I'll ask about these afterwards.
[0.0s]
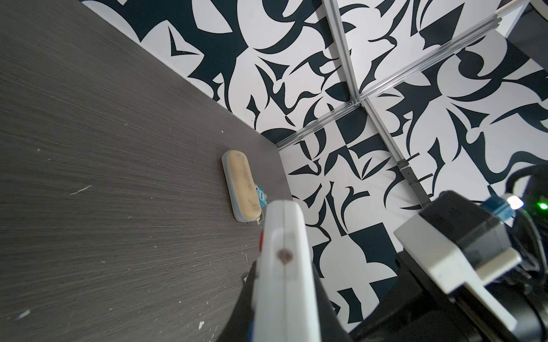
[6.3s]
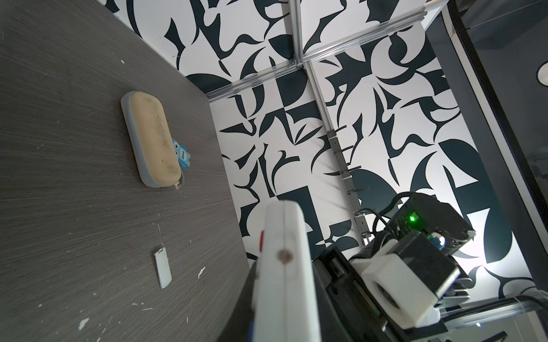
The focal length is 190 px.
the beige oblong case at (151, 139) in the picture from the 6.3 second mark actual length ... 6.9 in
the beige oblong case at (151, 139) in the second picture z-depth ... 14.0 in
